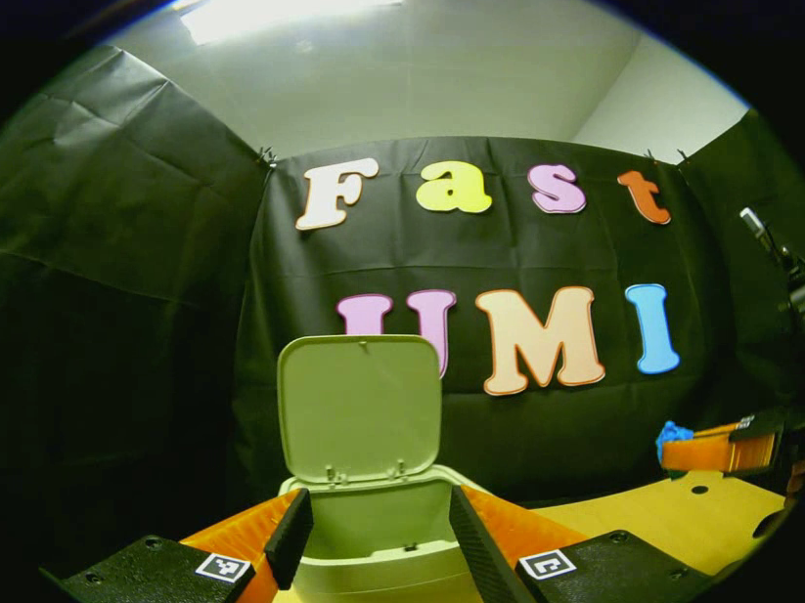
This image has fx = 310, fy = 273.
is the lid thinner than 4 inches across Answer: Nope.
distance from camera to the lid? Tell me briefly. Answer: 13.5 inches or so.
